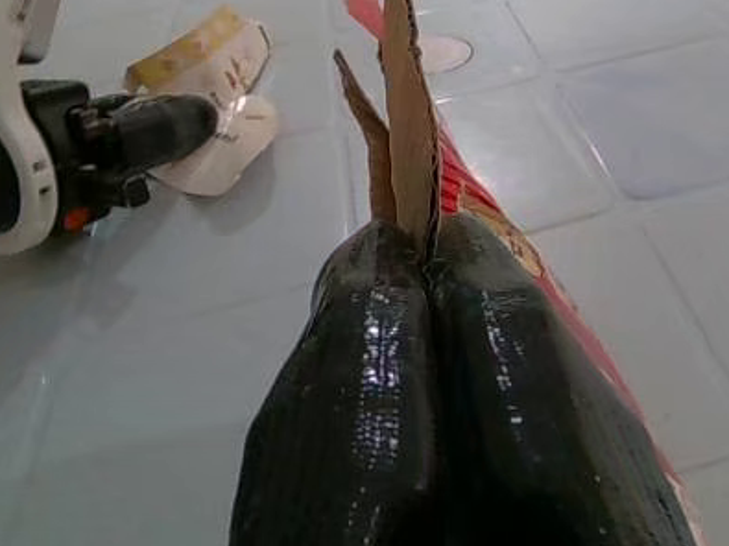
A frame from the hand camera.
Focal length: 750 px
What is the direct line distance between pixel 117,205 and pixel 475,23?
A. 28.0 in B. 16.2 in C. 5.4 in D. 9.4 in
D. 9.4 in

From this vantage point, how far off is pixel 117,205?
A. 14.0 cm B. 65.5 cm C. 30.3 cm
C. 30.3 cm

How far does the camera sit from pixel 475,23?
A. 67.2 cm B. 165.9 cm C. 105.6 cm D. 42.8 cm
D. 42.8 cm

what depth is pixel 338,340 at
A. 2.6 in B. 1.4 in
A. 2.6 in

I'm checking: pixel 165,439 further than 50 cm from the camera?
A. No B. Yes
A. No

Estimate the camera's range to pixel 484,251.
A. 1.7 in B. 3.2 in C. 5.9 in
B. 3.2 in

